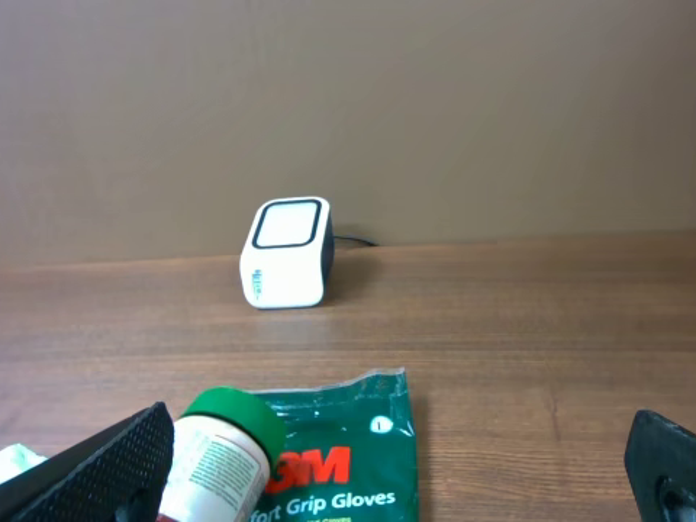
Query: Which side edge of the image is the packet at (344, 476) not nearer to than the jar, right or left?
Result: Left
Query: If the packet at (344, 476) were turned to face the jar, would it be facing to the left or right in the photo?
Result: Left
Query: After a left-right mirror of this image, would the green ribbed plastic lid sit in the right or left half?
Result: Right
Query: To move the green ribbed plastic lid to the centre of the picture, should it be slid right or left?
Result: Right
